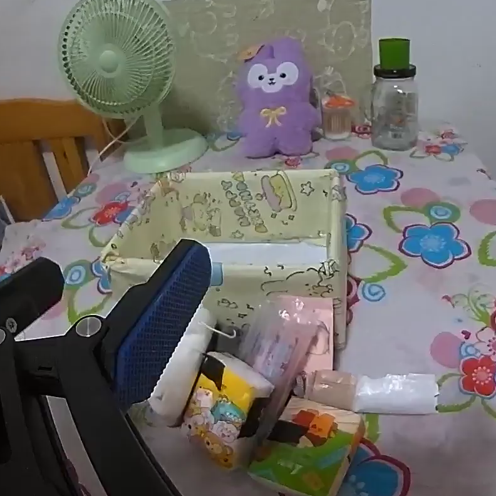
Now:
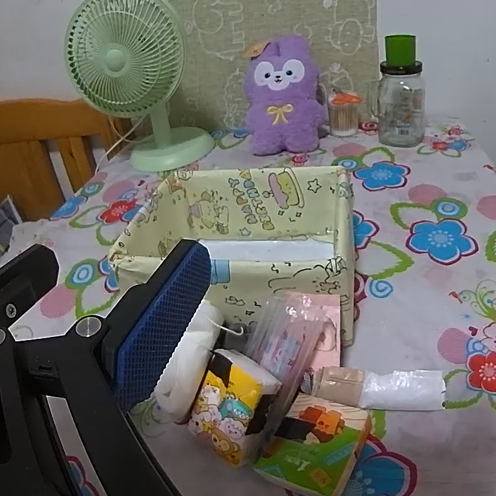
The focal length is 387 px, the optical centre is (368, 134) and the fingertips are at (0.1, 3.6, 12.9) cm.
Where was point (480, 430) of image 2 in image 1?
[473, 434]
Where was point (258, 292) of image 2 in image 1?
[251, 295]
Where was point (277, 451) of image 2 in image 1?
[270, 454]
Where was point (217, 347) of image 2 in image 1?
[210, 350]
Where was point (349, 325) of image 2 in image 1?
[342, 329]
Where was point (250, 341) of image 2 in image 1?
[242, 344]
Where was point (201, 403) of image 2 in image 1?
[194, 406]
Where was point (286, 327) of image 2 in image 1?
[278, 330]
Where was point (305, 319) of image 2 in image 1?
[298, 323]
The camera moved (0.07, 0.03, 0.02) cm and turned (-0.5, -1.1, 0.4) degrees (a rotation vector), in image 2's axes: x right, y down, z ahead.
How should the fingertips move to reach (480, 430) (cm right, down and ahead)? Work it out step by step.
Match in image 1: (473, 434)
Lens distortion: too large to triangulate
Estimated depth ≈ 20.8 cm
Right of the camera ≈ 8.1 cm
Down from the camera ≈ 21.2 cm
From the fingertips = (right, down, depth) - fingertips = (8.1, 21.2, 20.8) - (0.1, 3.6, 12.9) = (8.0, 17.6, 7.9) cm
Between the fingers? no
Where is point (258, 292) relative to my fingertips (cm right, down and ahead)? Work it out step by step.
Match in image 1: (251, 295)
Lens distortion: too large to triangulate
Estimated depth ≈ 26.2 cm
Right of the camera ≈ -8.1 cm
Down from the camera ≈ 11.7 cm
From the fingertips = (right, down, depth) - fingertips = (-8.1, 11.7, 26.2) - (0.1, 3.6, 12.9) = (-8.2, 8.1, 13.3) cm
Between the fingers? no
